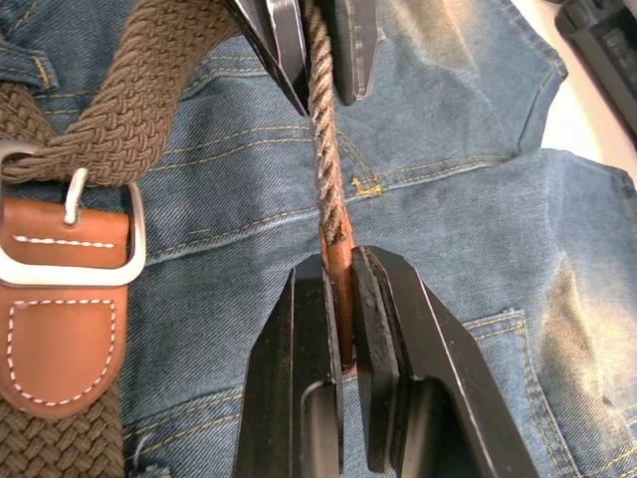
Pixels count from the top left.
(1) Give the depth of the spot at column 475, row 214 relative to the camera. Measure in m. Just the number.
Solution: 0.228
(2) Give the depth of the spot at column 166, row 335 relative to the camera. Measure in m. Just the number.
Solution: 0.136
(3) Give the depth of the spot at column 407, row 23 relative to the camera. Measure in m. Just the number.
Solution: 0.259
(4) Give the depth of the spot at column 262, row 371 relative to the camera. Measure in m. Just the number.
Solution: 0.062
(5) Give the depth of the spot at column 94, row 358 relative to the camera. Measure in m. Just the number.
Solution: 0.110
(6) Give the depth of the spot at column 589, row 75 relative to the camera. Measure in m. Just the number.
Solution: 0.420
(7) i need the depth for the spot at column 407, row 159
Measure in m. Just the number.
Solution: 0.221
